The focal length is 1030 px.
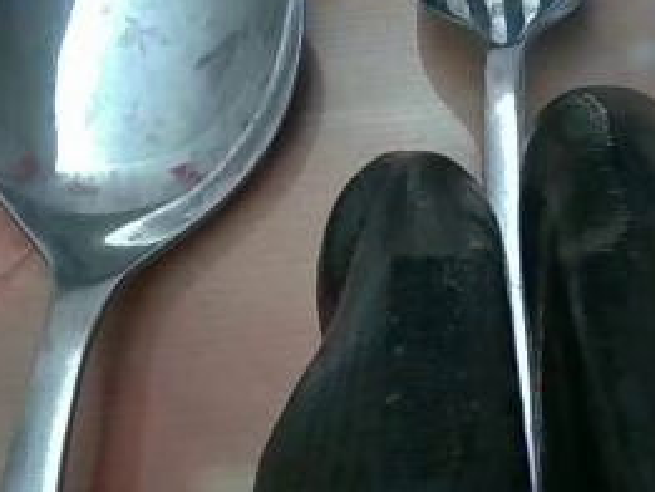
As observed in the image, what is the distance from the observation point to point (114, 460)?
0.103 meters

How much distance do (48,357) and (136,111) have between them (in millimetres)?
26

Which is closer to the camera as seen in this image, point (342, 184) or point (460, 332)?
point (460, 332)

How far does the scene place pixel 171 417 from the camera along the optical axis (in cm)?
10.5

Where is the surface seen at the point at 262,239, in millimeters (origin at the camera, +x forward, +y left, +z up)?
(113, 7, 1)

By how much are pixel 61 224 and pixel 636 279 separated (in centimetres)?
6.2

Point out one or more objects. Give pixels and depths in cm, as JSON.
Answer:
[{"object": "steel spoon", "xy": [126, 51], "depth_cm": 10.9}]

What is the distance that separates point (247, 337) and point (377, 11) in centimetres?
4.6

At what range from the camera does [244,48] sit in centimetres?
11.2

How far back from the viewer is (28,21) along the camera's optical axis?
0.374 feet

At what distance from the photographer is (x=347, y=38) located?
0.413ft

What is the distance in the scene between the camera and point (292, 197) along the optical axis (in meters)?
0.115

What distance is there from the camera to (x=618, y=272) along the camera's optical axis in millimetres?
72

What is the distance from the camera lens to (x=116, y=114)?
0.108 metres

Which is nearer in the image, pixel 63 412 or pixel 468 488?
pixel 468 488

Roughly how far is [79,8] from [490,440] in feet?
0.235

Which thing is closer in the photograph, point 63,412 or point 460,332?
point 460,332

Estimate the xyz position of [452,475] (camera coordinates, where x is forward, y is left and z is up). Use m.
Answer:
(0.061, -0.007, -0.014)
